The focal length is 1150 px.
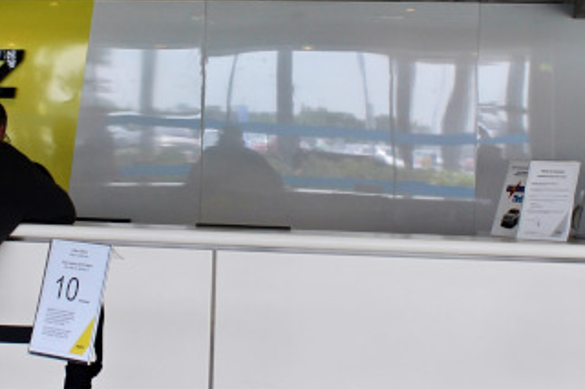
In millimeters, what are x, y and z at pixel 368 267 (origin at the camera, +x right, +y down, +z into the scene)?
(241, 232, 3723)

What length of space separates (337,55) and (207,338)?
2.64 m

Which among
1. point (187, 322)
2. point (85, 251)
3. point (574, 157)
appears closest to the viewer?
point (85, 251)

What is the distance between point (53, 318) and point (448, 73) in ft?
12.6

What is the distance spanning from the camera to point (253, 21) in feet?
20.0

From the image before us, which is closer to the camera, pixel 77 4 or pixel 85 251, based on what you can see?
pixel 85 251

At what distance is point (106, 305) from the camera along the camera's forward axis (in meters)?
3.80

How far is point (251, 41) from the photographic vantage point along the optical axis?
6.11 metres

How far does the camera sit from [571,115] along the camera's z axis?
5933mm

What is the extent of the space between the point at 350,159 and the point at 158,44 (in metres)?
1.21

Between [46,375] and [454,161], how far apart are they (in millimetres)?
2849

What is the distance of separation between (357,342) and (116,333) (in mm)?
789

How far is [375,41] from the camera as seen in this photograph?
6032 mm

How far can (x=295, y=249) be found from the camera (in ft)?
12.3

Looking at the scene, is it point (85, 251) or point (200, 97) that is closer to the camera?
point (85, 251)

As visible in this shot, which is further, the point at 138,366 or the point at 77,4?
the point at 77,4

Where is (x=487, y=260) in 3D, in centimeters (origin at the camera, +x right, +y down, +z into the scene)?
(62, 21, 371)

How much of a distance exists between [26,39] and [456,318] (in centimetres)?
345

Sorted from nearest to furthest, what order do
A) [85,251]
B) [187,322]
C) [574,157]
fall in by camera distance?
1. [85,251]
2. [187,322]
3. [574,157]

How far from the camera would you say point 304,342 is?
12.3 ft

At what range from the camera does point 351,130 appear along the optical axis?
6.06 m

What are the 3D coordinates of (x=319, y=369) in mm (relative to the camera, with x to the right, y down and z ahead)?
(83, 558, 3734)

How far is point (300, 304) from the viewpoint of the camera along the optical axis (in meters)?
3.74
